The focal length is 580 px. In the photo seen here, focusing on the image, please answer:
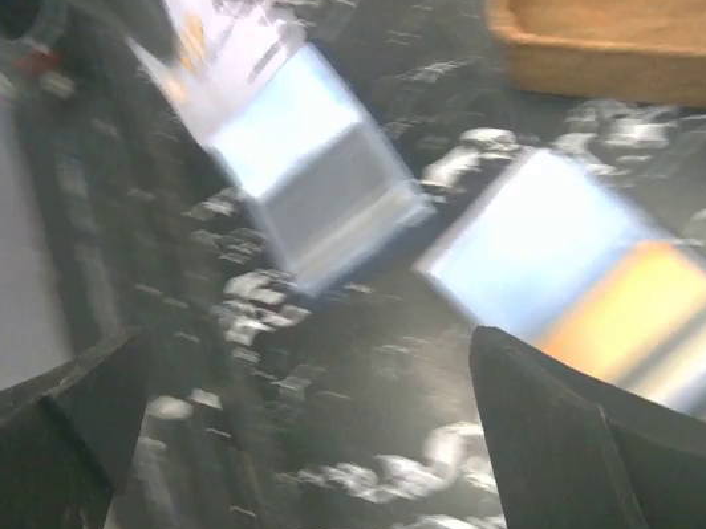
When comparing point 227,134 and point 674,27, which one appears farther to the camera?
point 227,134

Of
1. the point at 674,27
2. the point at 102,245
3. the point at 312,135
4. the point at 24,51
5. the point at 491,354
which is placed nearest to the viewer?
the point at 491,354

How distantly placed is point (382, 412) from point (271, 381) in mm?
80

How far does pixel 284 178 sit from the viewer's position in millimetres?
381

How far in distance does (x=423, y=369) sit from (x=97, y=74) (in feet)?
1.239

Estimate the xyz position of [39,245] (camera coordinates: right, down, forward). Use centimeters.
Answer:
(-27.5, -1.6, 48.7)

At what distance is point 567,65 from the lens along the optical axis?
0.938ft

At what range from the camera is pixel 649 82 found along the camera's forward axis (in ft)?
0.922

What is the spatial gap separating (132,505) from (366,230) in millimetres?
267

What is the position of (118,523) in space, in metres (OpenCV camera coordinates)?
(-0.172, 0.190, 0.411)

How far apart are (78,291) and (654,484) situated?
0.468m

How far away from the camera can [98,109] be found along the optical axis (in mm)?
481

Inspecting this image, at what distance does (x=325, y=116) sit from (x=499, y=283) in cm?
15.3

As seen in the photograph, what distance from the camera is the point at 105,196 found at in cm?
46.5

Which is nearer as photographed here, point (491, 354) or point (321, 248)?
point (491, 354)

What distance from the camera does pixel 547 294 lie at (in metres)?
0.308

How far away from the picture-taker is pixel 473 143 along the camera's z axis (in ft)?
1.138

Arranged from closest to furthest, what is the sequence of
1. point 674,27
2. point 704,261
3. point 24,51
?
1. point 704,261
2. point 674,27
3. point 24,51

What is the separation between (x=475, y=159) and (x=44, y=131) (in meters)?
0.393

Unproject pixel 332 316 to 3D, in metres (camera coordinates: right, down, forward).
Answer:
(-0.014, 0.033, 0.367)

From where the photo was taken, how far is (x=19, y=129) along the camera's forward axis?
0.521 m

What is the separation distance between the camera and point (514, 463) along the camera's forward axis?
119 millimetres

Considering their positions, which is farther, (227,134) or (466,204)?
(227,134)
